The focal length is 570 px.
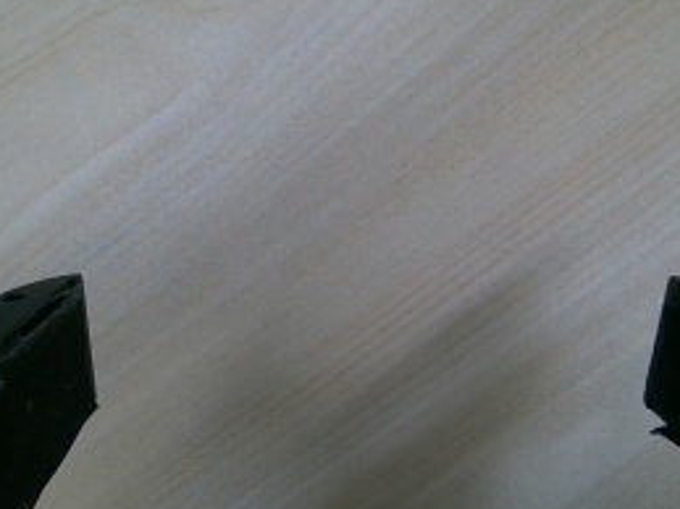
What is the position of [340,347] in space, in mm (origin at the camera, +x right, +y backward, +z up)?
(0, -125, -21)

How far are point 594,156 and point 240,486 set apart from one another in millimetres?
106

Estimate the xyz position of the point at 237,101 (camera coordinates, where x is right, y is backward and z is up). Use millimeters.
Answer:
(-24, -131, 35)

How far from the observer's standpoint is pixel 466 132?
0.421 ft

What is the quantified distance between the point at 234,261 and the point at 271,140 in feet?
0.094

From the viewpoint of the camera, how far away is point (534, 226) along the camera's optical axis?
0.126m

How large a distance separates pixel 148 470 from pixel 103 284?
0.142 feet

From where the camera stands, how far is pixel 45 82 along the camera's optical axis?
0.133 meters

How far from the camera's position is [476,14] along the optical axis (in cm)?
13.0

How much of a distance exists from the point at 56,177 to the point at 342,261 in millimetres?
70

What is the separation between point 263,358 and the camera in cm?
12.6

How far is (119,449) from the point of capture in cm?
12.5

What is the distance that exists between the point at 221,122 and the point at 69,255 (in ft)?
0.154

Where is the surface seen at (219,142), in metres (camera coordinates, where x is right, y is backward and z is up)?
(-0.028, -0.130, 0.026)

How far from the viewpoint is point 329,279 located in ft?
0.416

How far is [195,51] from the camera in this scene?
132mm

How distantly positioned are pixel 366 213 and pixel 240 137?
34mm

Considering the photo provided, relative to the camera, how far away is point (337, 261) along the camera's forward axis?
0.127 m
